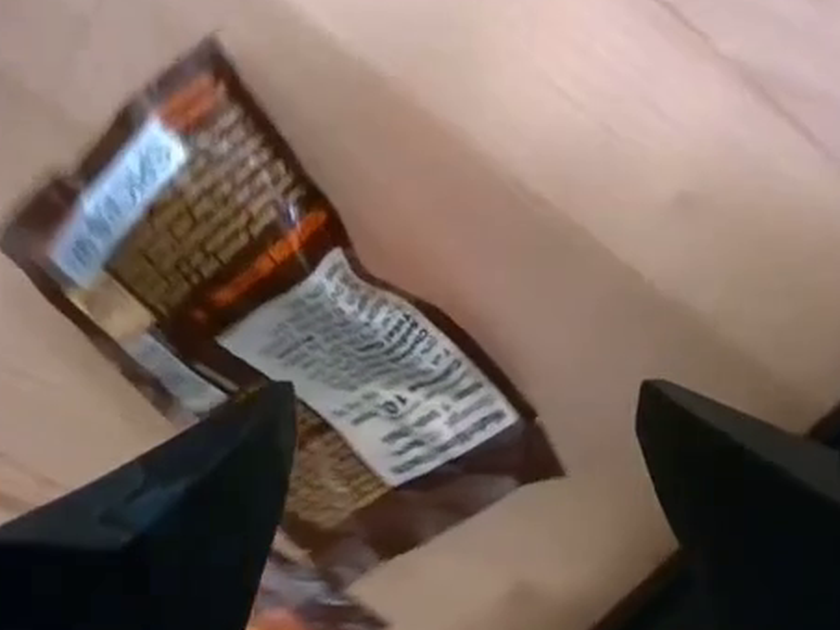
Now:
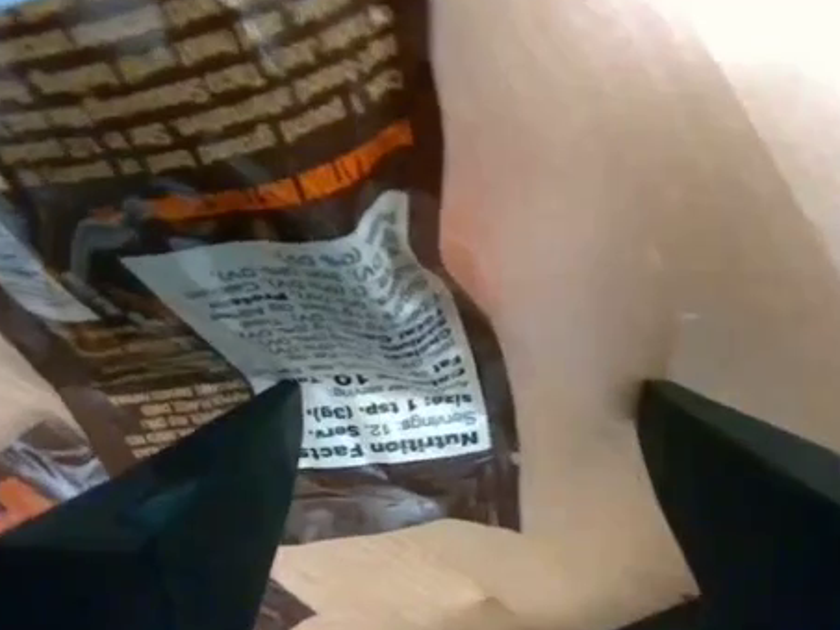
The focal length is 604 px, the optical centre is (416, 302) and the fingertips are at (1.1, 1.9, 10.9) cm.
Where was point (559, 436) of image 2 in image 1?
[561, 397]
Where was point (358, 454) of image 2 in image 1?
[432, 458]
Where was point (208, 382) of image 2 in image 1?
[313, 438]
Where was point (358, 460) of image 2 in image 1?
[434, 463]
